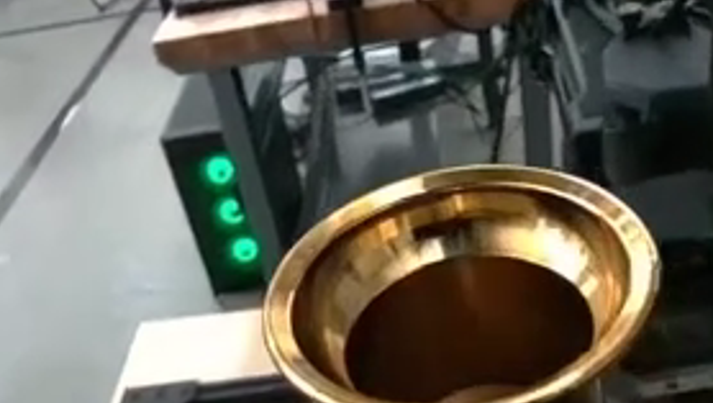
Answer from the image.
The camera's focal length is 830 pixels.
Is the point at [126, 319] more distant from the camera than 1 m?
yes
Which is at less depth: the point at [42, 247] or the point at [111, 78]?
the point at [42, 247]
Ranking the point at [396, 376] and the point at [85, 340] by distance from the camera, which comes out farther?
the point at [85, 340]
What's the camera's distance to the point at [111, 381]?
2.10 m
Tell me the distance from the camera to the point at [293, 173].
2.19 m
